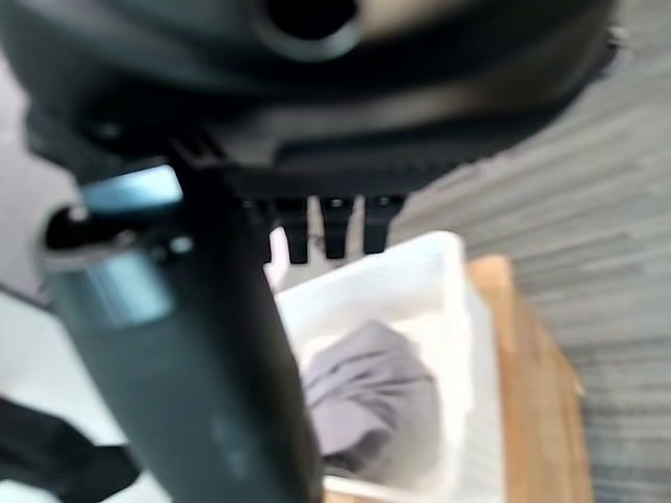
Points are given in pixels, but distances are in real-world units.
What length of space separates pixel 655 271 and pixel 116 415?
0.884 meters

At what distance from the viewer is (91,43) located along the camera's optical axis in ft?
0.138

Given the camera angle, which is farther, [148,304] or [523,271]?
[523,271]

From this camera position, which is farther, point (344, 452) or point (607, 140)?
point (607, 140)

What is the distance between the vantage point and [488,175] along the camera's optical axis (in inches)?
43.55

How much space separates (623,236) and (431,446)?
69.9 cm

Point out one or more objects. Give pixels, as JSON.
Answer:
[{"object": "grey cloth", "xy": [366, 397]}, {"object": "basket", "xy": [446, 276]}]

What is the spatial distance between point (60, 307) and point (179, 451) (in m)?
0.043

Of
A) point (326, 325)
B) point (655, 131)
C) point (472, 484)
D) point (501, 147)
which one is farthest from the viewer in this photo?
point (655, 131)

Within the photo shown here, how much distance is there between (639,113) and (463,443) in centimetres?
105.9

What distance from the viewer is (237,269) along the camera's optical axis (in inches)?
2.77

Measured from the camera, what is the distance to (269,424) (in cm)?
8.1

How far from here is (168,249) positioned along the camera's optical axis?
61 mm

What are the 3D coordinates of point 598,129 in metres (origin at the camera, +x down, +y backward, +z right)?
(-0.373, -0.894, 0.746)

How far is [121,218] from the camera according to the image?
6.3 centimetres

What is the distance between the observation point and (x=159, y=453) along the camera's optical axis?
0.255 feet

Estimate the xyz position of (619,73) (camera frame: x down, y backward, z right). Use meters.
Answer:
(-0.566, -0.946, 0.860)

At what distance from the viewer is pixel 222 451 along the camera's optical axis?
0.258 ft
